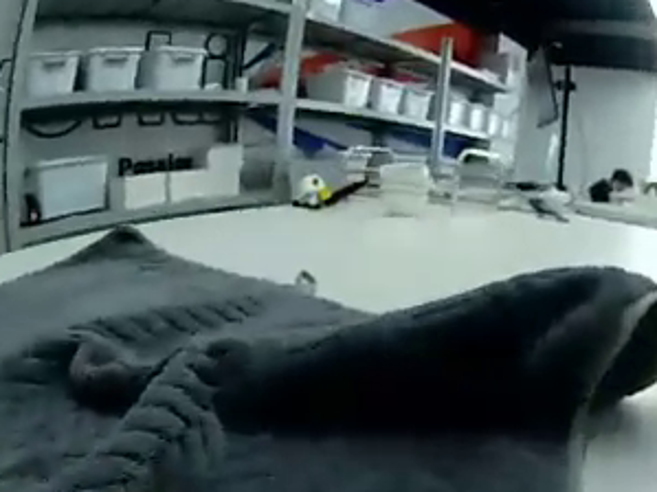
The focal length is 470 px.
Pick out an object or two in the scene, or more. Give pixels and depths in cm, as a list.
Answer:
- grey towel [297,446]: 17.8 cm

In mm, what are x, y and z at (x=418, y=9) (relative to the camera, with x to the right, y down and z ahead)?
(717, -2425, 4259)

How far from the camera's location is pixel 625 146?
5089 mm

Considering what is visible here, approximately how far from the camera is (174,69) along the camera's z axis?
220.8cm

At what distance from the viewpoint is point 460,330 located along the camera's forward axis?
0.187 m

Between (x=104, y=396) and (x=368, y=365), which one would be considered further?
(x=104, y=396)

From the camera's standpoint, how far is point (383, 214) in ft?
3.790

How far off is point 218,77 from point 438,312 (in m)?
3.170

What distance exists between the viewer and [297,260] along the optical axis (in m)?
0.598

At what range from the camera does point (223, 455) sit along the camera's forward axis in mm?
174

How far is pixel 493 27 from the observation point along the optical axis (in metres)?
4.712

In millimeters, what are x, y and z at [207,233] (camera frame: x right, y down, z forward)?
(-227, -30, 860)

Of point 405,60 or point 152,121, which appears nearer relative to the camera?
point 152,121

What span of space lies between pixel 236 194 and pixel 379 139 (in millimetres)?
1836

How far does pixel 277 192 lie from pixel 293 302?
7.418ft

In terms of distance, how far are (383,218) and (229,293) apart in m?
0.701

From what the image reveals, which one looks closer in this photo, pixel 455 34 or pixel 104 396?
pixel 104 396

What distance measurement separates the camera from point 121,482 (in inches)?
5.29
